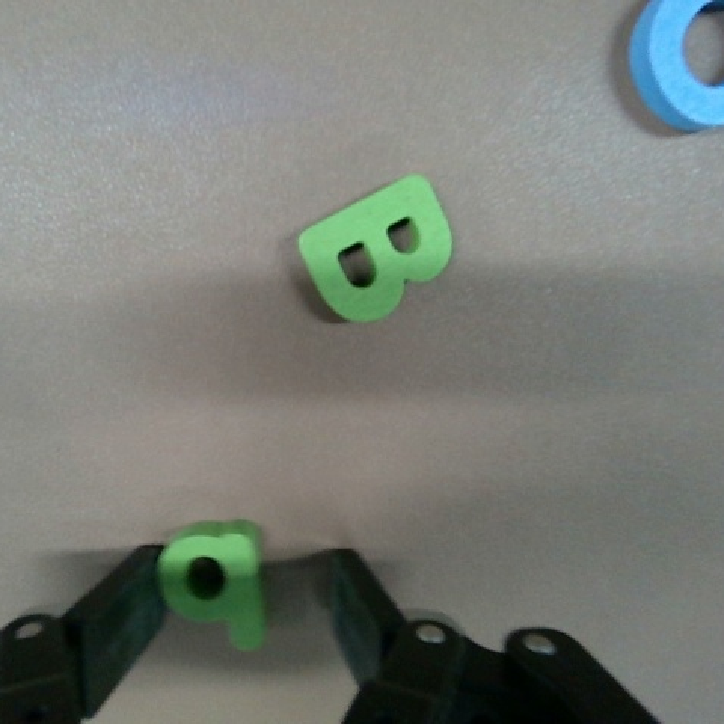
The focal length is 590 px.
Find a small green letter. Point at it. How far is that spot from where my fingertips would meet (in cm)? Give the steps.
Where the fingertips would meet: pixel (247, 589), depth ≈ 16.4 cm
Small green letter: pixel (210, 581), depth ≈ 14.9 cm
Forward = object depth - fingertip depth = 14.9 - 16.4 = -1.5 cm
Right of the fingertips ≈ -0.8 cm
Down from the fingertips ≈ -0.8 cm
Straight-line distance = sqrt(forward^2 + right^2 + down^2) = sqrt((-1.5)^2 + (-0.8)^2 + (-0.8)^2) = 1.9 cm
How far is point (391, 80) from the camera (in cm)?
12.8
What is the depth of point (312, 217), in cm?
13.4
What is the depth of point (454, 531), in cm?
14.9
